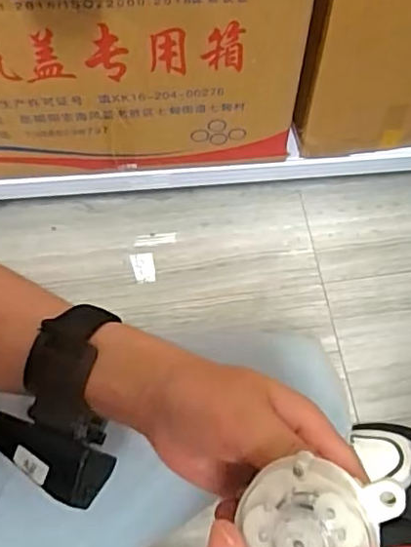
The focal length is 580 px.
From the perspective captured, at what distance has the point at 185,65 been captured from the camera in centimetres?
82.0

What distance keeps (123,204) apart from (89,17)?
1.654 feet

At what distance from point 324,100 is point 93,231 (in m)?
0.519

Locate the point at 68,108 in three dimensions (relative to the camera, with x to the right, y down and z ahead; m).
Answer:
(-0.212, -0.258, 0.892)

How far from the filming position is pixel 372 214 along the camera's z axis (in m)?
1.189

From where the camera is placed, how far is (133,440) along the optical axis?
42.9 centimetres

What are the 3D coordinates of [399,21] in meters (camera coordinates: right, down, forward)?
(0.286, -0.371, 0.794)

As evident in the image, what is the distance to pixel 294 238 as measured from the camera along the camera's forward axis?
1.170 metres

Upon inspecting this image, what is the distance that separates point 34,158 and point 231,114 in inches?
13.77

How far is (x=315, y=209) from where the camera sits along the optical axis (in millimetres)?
1197

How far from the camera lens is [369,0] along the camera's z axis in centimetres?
74.9

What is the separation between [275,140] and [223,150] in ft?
0.315

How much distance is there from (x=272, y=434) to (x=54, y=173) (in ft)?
2.895

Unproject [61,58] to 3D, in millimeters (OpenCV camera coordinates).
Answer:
(-203, -302, 796)

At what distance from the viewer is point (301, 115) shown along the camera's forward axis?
3.215 feet

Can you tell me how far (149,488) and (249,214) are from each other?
2.642ft

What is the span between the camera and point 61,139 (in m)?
0.959

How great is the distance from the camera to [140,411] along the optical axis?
317 millimetres
